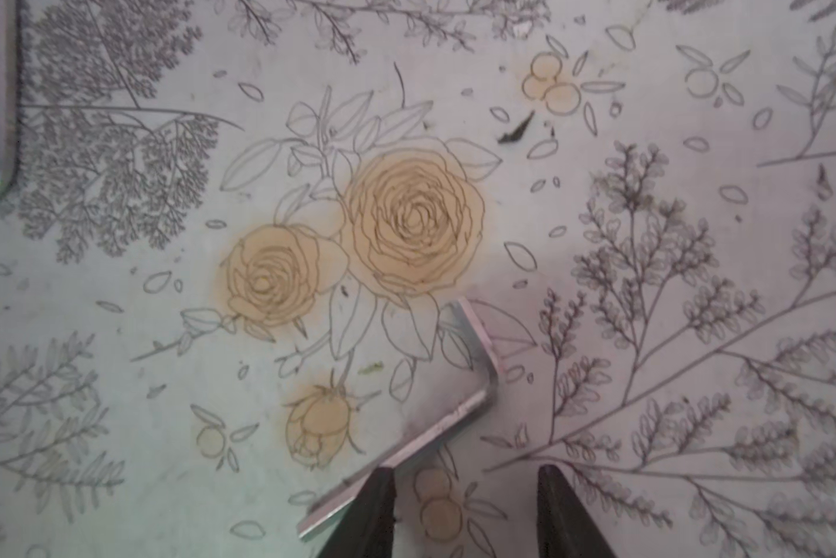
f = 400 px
the move, not forward, that aims the claw at the hex key @ 438,430? Tell me briefly.
Answer: Approximately 0.6 centimetres left and 0.6 centimetres up.
